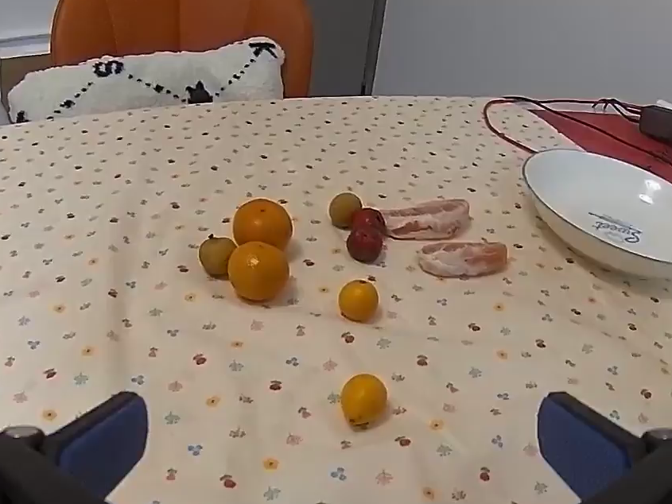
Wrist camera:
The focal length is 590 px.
The side of the image the red fruit at pixel x=363, y=244 must move toward to reach the small orange at pixel x=258, y=265 is the left.
Relative to the red fruit at pixel x=363, y=244, the white cushion at pixel x=244, y=68 is, in the camera's directions, 7.4 in to the left, 12.3 in up and 21.7 in forward.
The horizontal direction the white bowl at pixel x=611, y=211 must move in the image to reach the small orange at pixel x=258, y=265 is left.
The answer for where the small orange at pixel x=258, y=265 is vertically in the image relative to the white cushion at pixel x=244, y=68 is down.
the depth move for the white bowl at pixel x=611, y=211 to reach the small orange at pixel x=258, y=265, relative to the camera, is closer
The vertical direction in the picture that takes the white bowl at pixel x=611, y=211 to the white cushion at pixel x=244, y=68 is up.
